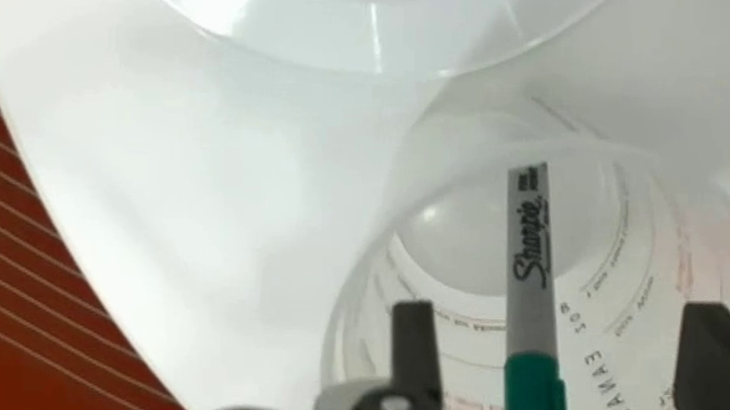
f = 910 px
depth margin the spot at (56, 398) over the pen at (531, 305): 39.2 cm
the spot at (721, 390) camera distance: 14.4 cm
